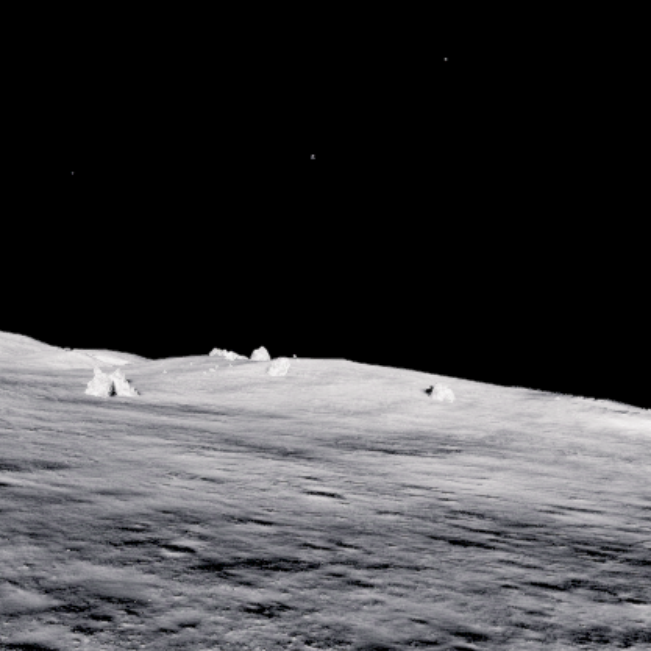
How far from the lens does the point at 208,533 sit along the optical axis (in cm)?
1267

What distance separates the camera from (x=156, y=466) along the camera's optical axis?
69.1 feet

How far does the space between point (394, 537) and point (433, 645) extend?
6.39 m

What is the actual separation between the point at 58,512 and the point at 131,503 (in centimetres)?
233

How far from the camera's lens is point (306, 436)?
38.8 m

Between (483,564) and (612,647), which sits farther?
(483,564)

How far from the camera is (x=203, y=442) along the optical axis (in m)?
29.5

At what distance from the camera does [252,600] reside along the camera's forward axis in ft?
29.5

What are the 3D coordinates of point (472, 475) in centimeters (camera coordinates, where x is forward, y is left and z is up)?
(2910, -809, -869)

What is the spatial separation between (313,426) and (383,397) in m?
23.5

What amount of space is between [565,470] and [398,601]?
30.4 m

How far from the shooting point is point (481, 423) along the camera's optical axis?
58796 millimetres

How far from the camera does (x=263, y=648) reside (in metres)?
7.36

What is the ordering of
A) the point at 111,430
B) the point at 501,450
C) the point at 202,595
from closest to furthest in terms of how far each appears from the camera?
the point at 202,595 → the point at 111,430 → the point at 501,450

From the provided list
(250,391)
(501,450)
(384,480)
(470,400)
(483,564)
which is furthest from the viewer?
(470,400)

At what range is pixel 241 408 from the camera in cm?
5546

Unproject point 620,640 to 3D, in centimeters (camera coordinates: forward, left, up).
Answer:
(960, -530, -582)

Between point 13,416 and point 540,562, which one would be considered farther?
point 13,416

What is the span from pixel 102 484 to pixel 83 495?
1802 millimetres

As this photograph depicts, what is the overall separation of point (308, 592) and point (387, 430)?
40.3 m

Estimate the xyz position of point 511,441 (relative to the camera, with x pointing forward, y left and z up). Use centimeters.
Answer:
(4989, -1747, -1147)

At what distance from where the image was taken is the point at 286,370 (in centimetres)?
7693

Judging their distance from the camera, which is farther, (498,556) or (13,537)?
(498,556)
